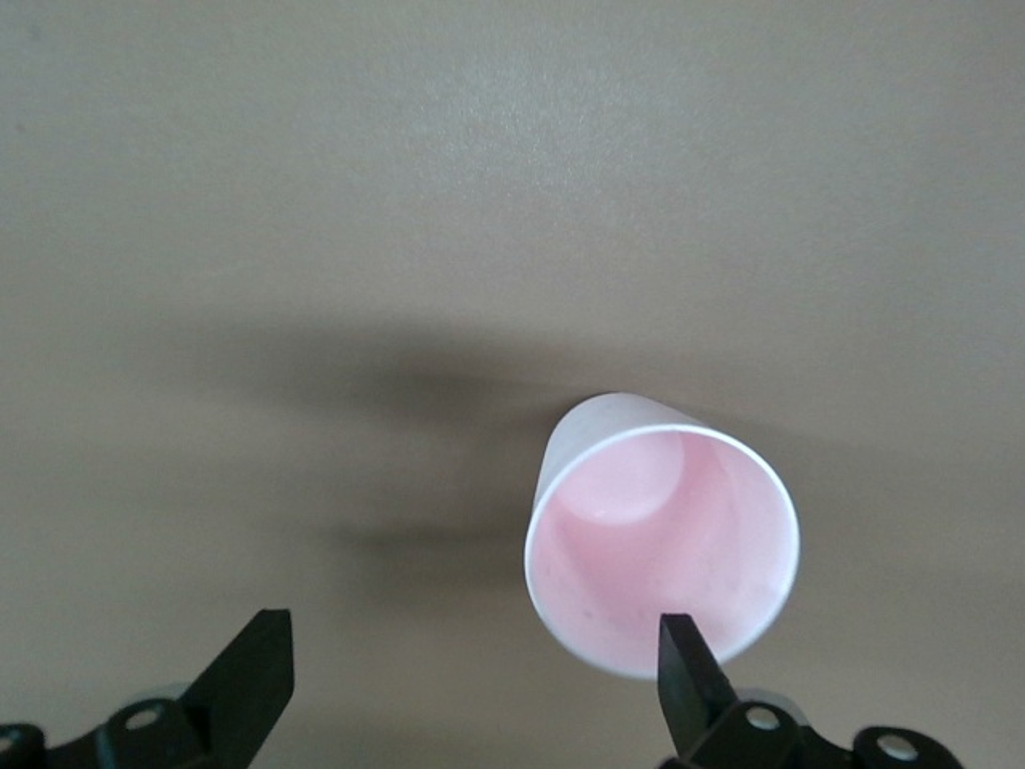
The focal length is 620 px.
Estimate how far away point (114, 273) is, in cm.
22.5
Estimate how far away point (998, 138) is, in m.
0.224
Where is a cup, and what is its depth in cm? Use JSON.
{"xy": [660, 519], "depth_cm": 23.9}
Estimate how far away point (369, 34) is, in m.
0.209
